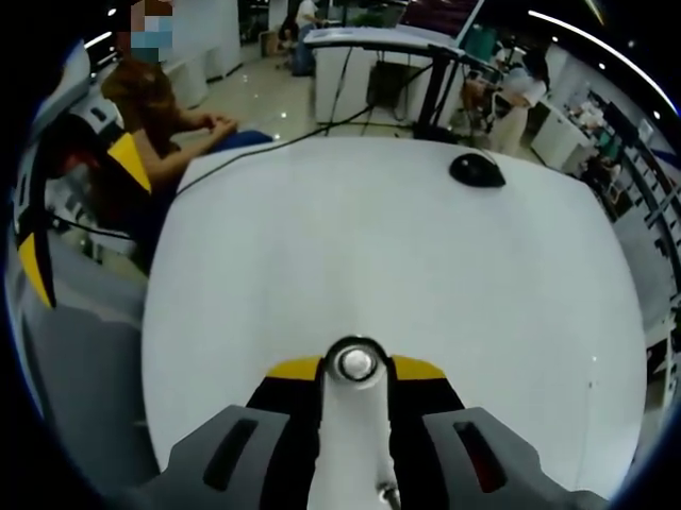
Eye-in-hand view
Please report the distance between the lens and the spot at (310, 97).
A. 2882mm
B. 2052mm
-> B
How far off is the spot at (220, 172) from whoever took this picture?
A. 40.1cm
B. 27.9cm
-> B
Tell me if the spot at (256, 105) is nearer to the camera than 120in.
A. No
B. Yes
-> B
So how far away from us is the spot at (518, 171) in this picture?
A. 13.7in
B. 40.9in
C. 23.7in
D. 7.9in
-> A
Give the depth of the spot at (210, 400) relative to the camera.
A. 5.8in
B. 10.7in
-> A
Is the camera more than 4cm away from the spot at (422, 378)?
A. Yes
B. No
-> A
